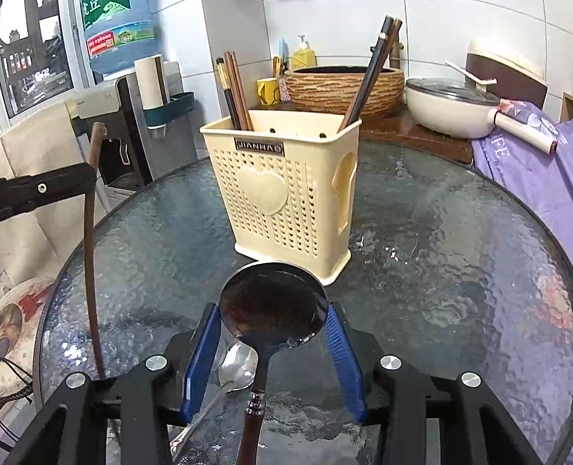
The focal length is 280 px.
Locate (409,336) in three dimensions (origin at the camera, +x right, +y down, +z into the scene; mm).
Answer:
(114, 94, 230)

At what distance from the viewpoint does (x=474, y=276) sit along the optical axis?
0.894 ft

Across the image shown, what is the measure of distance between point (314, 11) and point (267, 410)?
1265 millimetres

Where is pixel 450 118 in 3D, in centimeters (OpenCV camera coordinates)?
(41.0, -28.2, 57.7)

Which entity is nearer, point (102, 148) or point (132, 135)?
point (132, 135)

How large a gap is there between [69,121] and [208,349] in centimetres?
118.1

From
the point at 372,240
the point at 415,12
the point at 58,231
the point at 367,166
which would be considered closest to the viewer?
the point at 372,240

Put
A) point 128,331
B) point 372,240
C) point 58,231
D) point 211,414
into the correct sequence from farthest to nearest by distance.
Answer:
point 58,231 → point 372,240 → point 128,331 → point 211,414

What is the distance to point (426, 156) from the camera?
21.44 inches

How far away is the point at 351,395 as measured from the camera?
72 mm

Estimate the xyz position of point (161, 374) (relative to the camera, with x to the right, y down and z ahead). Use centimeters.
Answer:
(-3.5, 4.0, 6.7)

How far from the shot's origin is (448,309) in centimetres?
24.6

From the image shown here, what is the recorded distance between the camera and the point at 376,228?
1.188 ft

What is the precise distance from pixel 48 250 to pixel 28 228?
5.13 inches

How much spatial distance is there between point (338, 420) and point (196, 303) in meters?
0.19

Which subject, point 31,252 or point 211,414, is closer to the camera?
point 211,414

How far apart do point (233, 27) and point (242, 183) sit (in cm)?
92.8

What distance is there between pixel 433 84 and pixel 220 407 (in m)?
0.84

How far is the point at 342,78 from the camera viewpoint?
660 millimetres

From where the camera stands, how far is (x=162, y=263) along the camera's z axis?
0.34 metres

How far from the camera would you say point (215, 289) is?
11.85 inches

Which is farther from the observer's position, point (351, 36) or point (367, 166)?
point (351, 36)

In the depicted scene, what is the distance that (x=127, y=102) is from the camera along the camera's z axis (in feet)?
2.35
